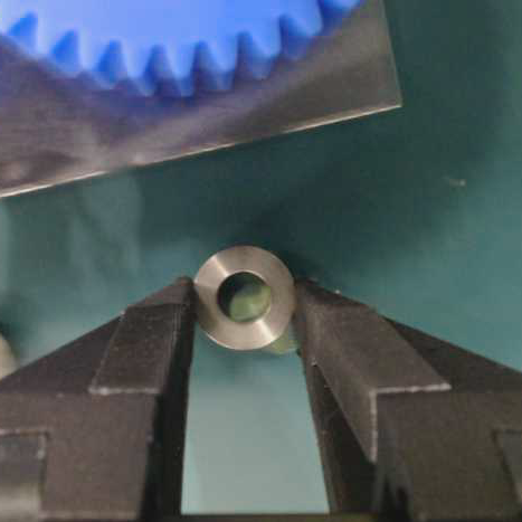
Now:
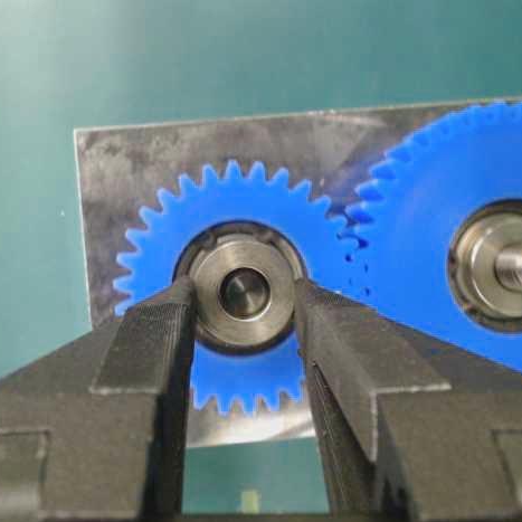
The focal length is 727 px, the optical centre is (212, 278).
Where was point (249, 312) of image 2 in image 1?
moved
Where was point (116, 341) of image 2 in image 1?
on the gripper
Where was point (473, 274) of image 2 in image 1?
out of view
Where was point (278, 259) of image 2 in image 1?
moved
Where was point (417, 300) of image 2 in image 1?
out of view
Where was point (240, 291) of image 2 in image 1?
moved
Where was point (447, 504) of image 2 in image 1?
on the gripper
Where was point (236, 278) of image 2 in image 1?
moved
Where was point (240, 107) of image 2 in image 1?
out of view
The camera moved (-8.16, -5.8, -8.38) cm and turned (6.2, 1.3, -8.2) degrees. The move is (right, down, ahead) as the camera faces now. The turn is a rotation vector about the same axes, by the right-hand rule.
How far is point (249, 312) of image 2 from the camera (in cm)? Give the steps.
In image 1: it moved, so can't triangulate
Estimated depth: about 17.3 cm
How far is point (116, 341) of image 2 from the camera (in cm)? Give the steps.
In image 1: it moves with the camera, so can't triangulate
Estimated depth: about 11.0 cm
